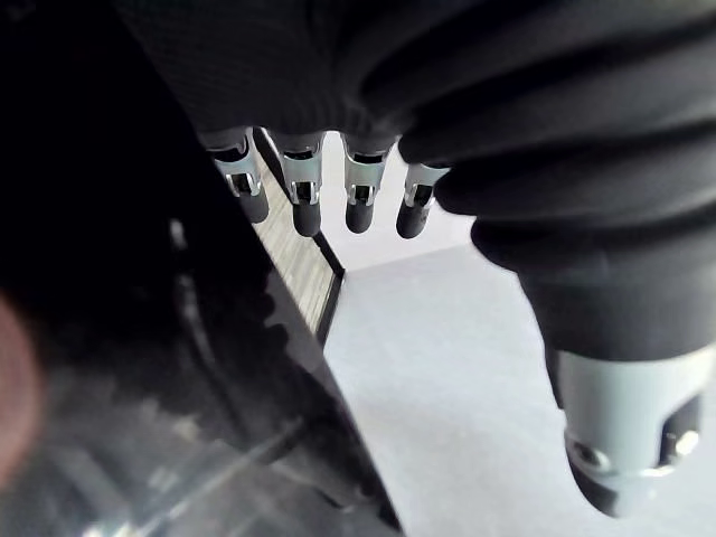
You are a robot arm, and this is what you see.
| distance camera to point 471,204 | 65 mm |
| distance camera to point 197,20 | 61 mm |
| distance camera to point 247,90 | 77 mm |
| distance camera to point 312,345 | 69 mm |
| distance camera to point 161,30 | 61 mm |
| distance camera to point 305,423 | 44 mm |
